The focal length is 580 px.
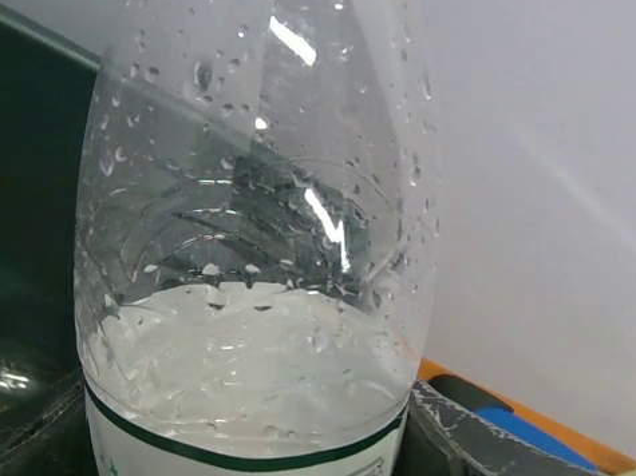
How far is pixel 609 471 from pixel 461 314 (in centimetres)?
15.5

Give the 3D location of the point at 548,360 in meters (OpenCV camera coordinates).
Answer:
(0.192, 0.103, 0.492)

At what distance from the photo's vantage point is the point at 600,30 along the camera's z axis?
289 mm

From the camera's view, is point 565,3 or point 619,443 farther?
point 619,443

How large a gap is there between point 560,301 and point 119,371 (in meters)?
0.407

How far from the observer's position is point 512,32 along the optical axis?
29.5cm

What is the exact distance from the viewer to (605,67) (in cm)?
30.1

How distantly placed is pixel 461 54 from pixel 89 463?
0.269m

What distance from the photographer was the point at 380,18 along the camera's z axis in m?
0.280

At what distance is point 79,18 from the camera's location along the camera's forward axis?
30.0 centimetres

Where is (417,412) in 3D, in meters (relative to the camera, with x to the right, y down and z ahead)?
(0.017, 0.030, 0.100)

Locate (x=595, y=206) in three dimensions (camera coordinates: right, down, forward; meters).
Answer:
(0.167, -0.019, 0.362)

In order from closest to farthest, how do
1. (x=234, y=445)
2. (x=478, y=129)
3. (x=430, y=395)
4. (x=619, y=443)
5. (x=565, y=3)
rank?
(x=234, y=445) < (x=430, y=395) < (x=565, y=3) < (x=478, y=129) < (x=619, y=443)

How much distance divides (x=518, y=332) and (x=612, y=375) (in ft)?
0.347

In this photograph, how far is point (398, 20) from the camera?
0.936ft

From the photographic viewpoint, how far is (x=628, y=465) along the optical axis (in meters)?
0.448

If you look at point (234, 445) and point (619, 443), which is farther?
point (619, 443)

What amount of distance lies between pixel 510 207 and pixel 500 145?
49mm

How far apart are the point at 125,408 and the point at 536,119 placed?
298 mm

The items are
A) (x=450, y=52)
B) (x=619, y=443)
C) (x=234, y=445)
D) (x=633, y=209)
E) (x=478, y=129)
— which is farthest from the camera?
(x=619, y=443)

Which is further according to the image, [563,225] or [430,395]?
[563,225]

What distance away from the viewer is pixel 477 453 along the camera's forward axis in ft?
0.269

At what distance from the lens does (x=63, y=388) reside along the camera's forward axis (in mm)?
107
